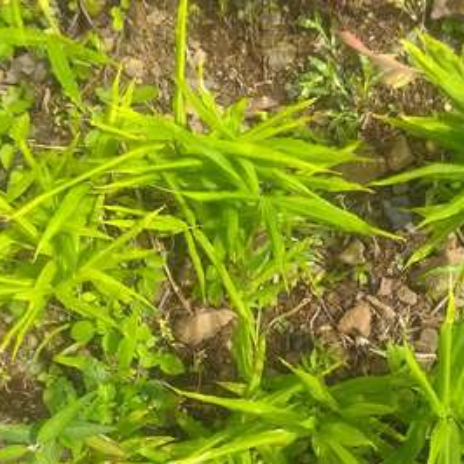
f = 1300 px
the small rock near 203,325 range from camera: 1.27 m
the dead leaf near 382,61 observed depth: 1.28 m
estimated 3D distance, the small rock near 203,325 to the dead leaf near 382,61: 0.31 m
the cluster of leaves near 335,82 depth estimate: 1.28 m
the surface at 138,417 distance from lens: 1.22 m
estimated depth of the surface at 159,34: 1.29 m
